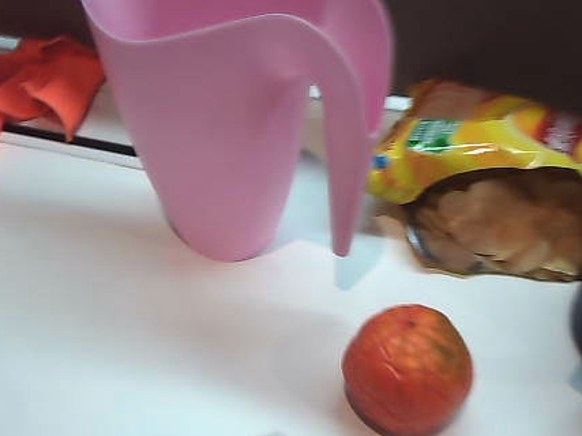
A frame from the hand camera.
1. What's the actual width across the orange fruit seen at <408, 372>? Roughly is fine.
7 cm
